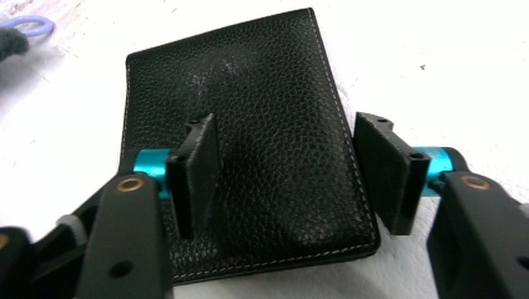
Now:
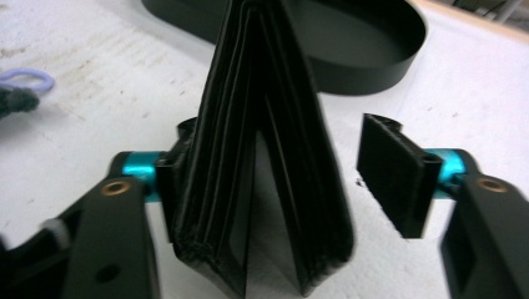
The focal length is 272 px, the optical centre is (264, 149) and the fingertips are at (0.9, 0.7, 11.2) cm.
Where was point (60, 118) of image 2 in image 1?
[59, 60]
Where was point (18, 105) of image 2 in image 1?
[3, 46]
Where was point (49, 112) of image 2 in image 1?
[50, 55]
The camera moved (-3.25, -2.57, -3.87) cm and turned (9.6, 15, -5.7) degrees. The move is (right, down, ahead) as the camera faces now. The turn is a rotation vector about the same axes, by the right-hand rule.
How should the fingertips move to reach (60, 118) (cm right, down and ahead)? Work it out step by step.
Match in image 1: (59, 60)
Lens distortion: small
With the camera's turn undone = (59, 60) rotated by (-9.6, -15, 5.7) degrees = (-55, 63)
Shift in x = -55 - 60 = -115 px
Pixels from centre = -55 - 264 = -319 px
Depth = (focal length * move right - pixels from centre * move ahead) / shift = (272 * (-3.25) - (-319) * (-3.87)) / (-115) = (-884 - 1234.53) / (-115) = -2118.53 / (-115) = 18.4 cm
Right of the camera = (x - centre x) * depth / focal length = (60 - 264) * 18.4 / 272 = -13.8 cm
Down from the camera = (y - centre y) * depth / focal length = (118 - 149) * 18.4 / 272 = -2.1 cm
From the fingertips = (right, down, depth) - fingertips = (-13.8, -2.1, 18.4) - (0.9, 0.7, 11.2) = (-14.7, -2.8, 7.2) cm
Would closing now pinch that exact spot? no
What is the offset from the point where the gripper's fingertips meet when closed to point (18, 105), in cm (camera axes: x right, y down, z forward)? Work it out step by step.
Match in image 1: (3, 46)
Lens distortion: small
With the camera's turn undone = (3, 46) rotated by (-9.6, -15, 5.7) degrees = (-140, 32)
Shift in x = -140 - 18 = -158 px
Pixels from centre = -140 - 264 = -404 px
Depth = (focal length * move right - pixels from centre * move ahead) / shift = (272 * (-3.25) - (-404) * (-3.87)) / (-158) = (-884 - 1563.48) / (-158) = -2447.48 / (-158) = 15.5 cm
Right of the camera: about -14.2 cm
Down from the camera: about -2.5 cm
From the fingertips = (right, down, depth) - fingertips = (-14.2, -2.5, 15.5) - (0.9, 0.7, 11.2) = (-15.1, -3.2, 4.3) cm
Would closing now pinch that exact spot? no
